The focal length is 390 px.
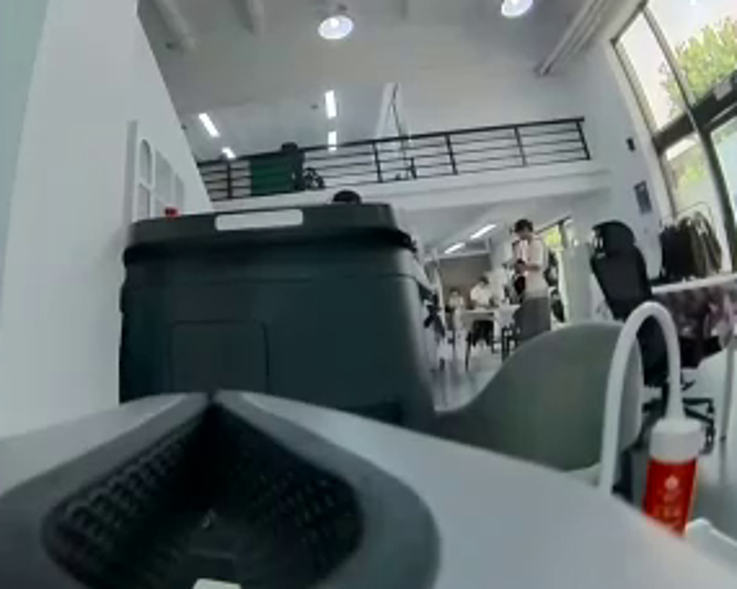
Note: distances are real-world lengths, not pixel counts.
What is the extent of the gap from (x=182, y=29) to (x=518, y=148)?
550.7 cm

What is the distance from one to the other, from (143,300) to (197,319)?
10.0 centimetres

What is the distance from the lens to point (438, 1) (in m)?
5.034

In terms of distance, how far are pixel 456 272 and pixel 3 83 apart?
676.4 centimetres

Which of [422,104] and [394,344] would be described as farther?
[422,104]

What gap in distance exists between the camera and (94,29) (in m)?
0.379

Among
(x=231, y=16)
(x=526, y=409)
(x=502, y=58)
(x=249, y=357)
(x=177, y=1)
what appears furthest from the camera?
(x=502, y=58)

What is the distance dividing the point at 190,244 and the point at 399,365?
36.5cm

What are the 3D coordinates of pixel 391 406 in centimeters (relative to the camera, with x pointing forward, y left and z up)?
(62.0, -3.9, -16.8)

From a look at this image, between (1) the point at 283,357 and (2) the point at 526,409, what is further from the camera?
(2) the point at 526,409

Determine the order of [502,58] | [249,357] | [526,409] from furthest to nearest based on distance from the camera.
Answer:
[502,58], [526,409], [249,357]

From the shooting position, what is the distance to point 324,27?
4.985 metres

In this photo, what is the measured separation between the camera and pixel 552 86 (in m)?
5.847

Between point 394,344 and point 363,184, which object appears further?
point 363,184

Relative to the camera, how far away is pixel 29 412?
0.299 metres

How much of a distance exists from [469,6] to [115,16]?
6456mm

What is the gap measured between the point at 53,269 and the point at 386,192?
19.062ft

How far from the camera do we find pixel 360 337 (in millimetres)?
611

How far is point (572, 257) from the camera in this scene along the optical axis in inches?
247.99

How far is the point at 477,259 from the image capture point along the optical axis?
6.816m

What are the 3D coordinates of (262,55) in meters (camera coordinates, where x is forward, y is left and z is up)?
(5.307, 1.464, 3.781)

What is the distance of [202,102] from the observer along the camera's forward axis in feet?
17.577

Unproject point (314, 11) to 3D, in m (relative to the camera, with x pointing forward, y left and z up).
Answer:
(5.089, 0.540, 4.324)
